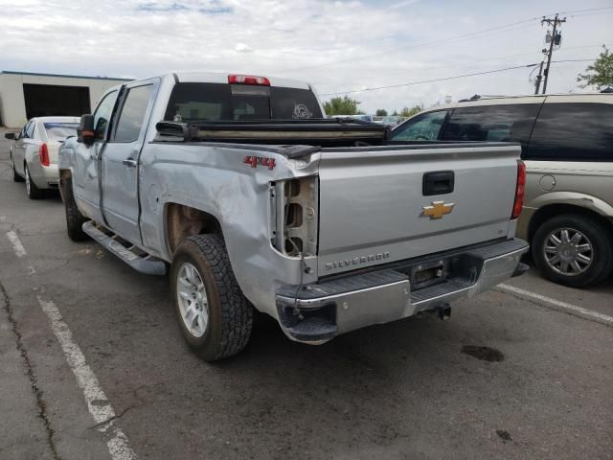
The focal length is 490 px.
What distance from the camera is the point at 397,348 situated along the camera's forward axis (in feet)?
12.2

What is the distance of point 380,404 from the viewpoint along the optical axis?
9.80ft

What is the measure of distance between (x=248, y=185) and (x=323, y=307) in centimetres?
77

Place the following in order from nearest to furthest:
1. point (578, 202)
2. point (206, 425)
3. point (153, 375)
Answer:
point (206, 425), point (153, 375), point (578, 202)

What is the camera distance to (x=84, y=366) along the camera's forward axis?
11.0 ft

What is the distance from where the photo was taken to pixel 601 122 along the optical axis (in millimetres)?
4754

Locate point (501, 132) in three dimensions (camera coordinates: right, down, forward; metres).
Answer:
(2.20, -1.10, 5.58)

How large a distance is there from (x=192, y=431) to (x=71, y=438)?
0.63 meters

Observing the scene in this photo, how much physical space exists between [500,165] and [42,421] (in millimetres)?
3251

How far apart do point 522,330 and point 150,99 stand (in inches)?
143

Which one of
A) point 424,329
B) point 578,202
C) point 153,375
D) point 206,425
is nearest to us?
point 206,425

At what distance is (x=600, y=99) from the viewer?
482 cm

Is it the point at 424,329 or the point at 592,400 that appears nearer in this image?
the point at 592,400

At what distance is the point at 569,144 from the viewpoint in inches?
196

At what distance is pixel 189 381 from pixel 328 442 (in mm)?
1053

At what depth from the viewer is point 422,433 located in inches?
107

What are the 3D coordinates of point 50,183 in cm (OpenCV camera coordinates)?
(-472, -86, 912)

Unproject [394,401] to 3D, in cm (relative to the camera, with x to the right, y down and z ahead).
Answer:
(54, 105, 303)

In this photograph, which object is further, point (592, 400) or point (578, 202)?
point (578, 202)

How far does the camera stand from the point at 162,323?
161 inches

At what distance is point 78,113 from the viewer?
4688 centimetres

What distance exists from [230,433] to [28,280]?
11.4 ft
